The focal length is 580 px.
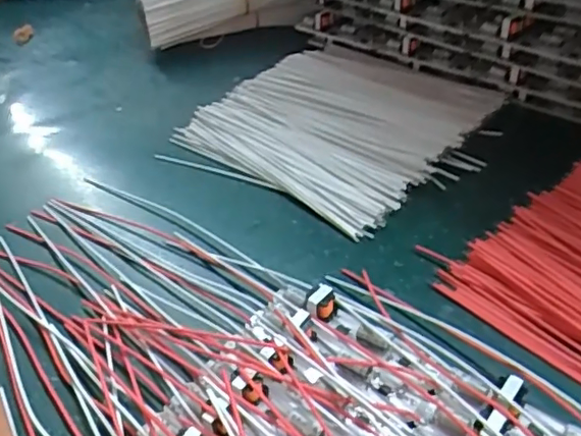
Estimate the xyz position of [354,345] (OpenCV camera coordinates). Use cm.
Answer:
(2.4, 4.7, 21.5)

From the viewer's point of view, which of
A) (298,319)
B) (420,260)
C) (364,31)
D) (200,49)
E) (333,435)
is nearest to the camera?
(333,435)

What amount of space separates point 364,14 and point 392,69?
0.04 m

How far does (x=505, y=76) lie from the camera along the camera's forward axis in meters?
0.34

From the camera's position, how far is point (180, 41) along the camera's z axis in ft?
1.37

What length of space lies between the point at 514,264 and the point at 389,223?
5.8 cm

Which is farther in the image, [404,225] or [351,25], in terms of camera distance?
[351,25]

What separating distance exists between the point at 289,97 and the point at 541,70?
14.1 cm

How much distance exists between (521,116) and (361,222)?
0.450 ft

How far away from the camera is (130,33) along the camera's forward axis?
0.43 meters

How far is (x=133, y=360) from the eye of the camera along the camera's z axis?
220 mm

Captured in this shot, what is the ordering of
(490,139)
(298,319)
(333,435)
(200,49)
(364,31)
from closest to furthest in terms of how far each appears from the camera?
(333,435)
(298,319)
(490,139)
(364,31)
(200,49)

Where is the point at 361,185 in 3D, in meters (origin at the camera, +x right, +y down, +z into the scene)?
(0.035, -0.016, 0.289)

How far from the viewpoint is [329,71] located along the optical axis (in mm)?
380

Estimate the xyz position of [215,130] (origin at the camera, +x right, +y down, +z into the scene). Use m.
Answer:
(-0.044, -0.051, 0.341)

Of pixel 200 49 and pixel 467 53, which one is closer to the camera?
pixel 467 53

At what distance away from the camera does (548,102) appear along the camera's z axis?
1.089ft

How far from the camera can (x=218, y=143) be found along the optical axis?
335 mm

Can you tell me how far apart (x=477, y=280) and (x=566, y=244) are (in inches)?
1.59

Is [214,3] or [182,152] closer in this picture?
[182,152]

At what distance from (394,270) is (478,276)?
0.04m

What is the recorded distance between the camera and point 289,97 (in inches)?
13.69

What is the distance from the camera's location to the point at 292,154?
12.38 inches
